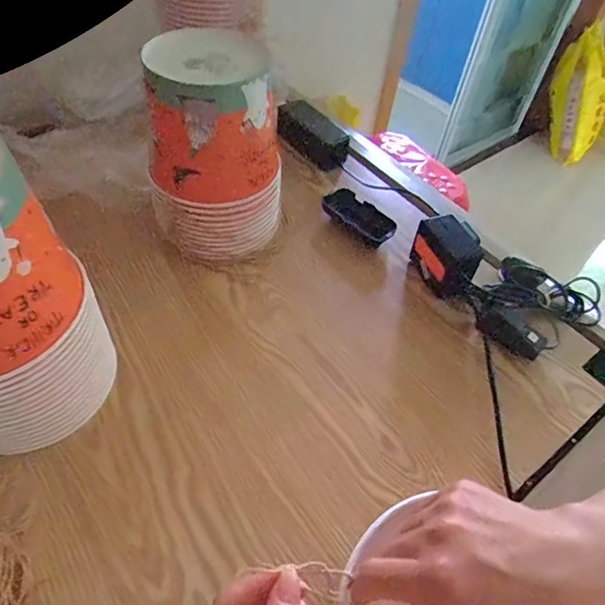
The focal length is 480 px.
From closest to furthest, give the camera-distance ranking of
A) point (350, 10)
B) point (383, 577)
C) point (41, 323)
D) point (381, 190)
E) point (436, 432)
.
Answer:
point (383, 577)
point (41, 323)
point (436, 432)
point (381, 190)
point (350, 10)

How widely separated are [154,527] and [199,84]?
16.10 inches

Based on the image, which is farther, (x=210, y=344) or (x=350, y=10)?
(x=350, y=10)

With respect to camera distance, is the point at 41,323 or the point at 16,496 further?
the point at 16,496

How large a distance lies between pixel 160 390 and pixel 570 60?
2.504 meters

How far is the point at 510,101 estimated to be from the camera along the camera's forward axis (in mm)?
2240

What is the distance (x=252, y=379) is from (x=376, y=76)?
1259 mm

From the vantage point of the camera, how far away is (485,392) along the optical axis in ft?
1.664

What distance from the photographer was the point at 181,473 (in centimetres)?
43.9

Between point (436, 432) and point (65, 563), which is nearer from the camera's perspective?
point (65, 563)

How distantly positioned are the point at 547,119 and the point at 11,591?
2585 mm

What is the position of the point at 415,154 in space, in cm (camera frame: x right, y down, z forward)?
(26.0, -34.1, 109.7)

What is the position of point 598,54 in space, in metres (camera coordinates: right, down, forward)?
(1.245, -1.044, 2.004)

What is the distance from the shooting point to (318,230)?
66.5 cm

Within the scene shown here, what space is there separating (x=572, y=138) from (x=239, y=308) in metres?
2.217

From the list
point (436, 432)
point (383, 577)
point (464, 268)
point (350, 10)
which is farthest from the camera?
point (350, 10)

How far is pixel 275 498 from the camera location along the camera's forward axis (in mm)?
430

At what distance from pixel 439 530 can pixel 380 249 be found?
0.468 m

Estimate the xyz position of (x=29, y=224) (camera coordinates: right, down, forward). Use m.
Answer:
(-0.193, -0.055, 0.337)

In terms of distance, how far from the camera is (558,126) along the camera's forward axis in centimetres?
228.6

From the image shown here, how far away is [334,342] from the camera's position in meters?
0.547

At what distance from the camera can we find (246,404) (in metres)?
0.488

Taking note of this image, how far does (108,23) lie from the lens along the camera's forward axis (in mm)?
714
